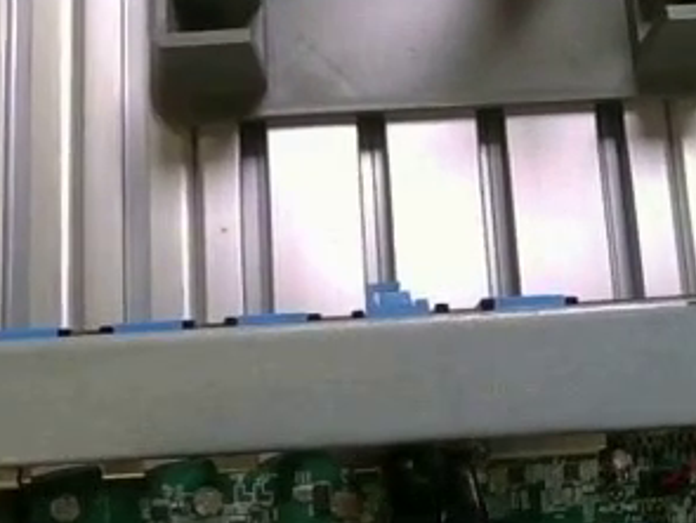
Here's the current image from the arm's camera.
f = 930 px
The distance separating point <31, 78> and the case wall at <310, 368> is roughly 23 centimetres.
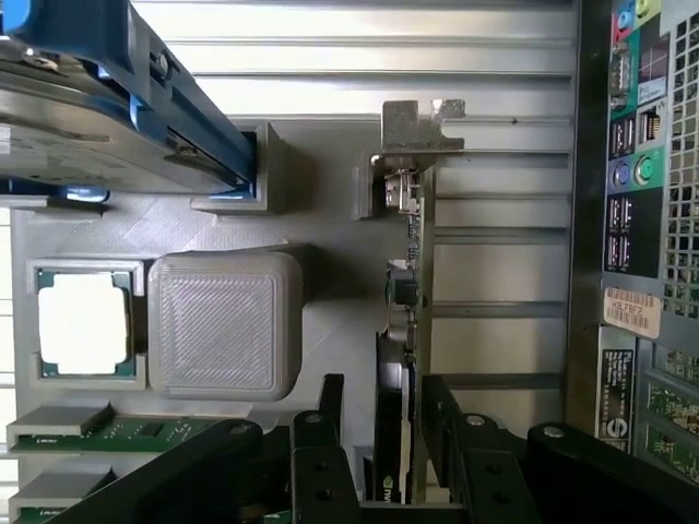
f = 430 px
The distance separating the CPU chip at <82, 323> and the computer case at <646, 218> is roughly 26 centimetres.
